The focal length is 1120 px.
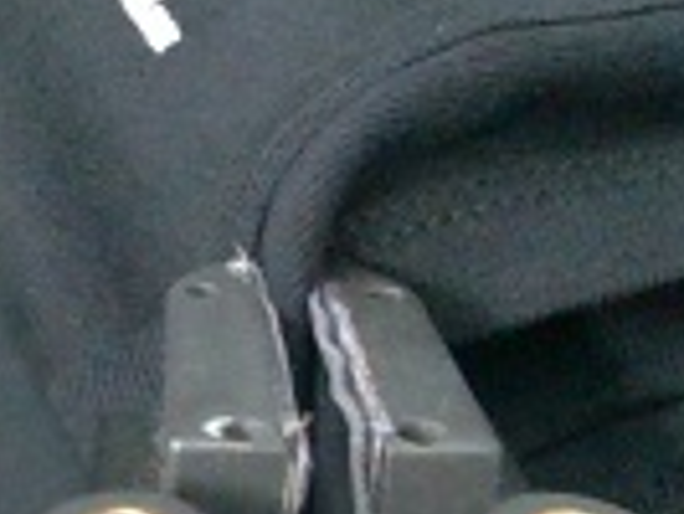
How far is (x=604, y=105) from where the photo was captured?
0.101 meters

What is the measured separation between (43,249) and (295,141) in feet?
0.172

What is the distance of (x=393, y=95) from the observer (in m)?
0.101

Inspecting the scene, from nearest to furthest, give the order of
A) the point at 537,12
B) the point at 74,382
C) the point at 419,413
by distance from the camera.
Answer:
1. the point at 419,413
2. the point at 537,12
3. the point at 74,382

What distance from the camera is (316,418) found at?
92 millimetres

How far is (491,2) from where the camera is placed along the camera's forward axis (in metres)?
0.105

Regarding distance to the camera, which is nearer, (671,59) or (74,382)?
(671,59)

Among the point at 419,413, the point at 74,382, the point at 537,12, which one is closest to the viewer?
the point at 419,413

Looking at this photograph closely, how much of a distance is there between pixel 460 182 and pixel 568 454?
0.085 ft

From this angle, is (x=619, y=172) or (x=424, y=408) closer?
(x=424, y=408)

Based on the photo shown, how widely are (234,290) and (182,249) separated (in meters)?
0.032

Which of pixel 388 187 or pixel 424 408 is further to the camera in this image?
pixel 388 187

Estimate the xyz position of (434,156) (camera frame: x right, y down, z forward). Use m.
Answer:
(0.008, -0.009, 0.106)

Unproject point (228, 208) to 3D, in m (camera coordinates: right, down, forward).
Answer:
(-0.013, -0.005, 0.126)

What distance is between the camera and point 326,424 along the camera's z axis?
88 millimetres

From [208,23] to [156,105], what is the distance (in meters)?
0.014

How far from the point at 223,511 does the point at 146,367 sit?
0.159ft

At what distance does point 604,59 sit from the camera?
99 mm

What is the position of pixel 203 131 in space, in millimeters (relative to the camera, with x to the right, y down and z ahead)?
(-18, -16, 144)

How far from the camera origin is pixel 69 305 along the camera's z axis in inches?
5.52

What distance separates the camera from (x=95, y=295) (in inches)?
5.45

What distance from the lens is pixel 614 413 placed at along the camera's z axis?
101 mm
